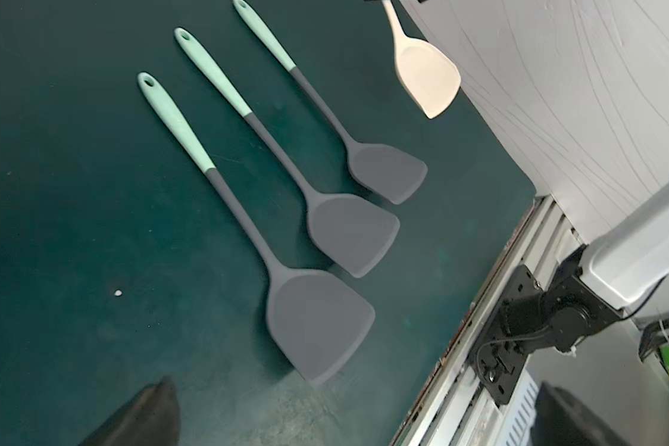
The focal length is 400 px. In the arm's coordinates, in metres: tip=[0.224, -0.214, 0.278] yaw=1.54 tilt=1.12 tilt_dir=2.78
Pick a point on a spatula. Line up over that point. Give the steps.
Spatula: pixel (321, 318)
Going straight down, the gripper lands at: (149, 434)
Error right in the picture ≈ 0.122 m
Error up in the picture ≈ 0.088 m
Picture right, in the arm's axes = (cos(yaw), sin(yaw)) = (cos(1.54), sin(1.54)) = (0.031, 1.000)
Picture up, in the arm's axes = (-sin(yaw), cos(yaw)) = (-1.000, 0.031)
Move = error right × picture right + error up × picture up = 0.122 × (0.031, 1.000) + 0.088 × (-1.000, 0.031) = (-0.084, 0.125) m
Goal = tip + move = (0.224, -0.214) + (-0.084, 0.125) = (0.140, -0.089) m
Distance to move = √((-0.084)² + 0.125²) = 0.151 m
Lined up before the move (within 0.02 m)? 0.151 ≥ 0.02, so no
